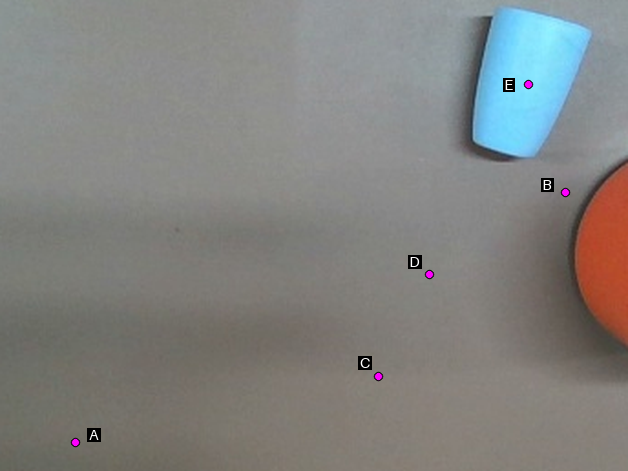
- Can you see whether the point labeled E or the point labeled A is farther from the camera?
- The point labeled A.
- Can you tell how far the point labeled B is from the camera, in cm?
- Approx. 59.5 cm.
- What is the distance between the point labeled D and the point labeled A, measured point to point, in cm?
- Approx. 36.4 cm.
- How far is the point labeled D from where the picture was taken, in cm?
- Approx. 61.7 cm.
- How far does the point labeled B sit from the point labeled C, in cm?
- Approx. 23.3 cm.
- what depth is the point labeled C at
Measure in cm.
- Approx. 63.7 cm.
